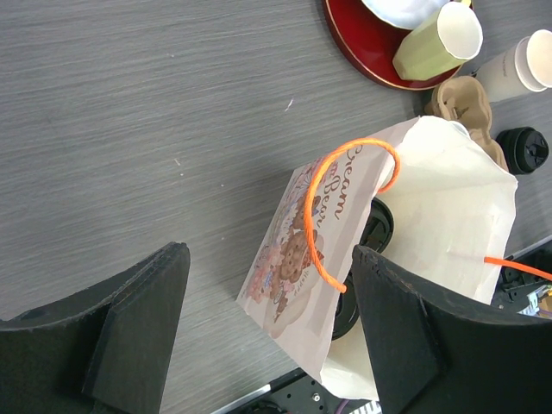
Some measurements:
Relative to the camera, the surface at (x=499, y=77) sits at a depth of 21.5 inches.
Relative to the camera, the surface at (x=434, y=101) sits at a depth of 21.2 inches.
From the viewpoint of this photo, the surface at (x=452, y=145) is 10.7 inches away.
Between the surface at (x=449, y=139) and the surface at (x=255, y=188), the one closer to the camera is the surface at (x=449, y=139).
Between the surface at (x=414, y=20) and the surface at (x=197, y=266), the nearer to the camera turns out to be the surface at (x=197, y=266).
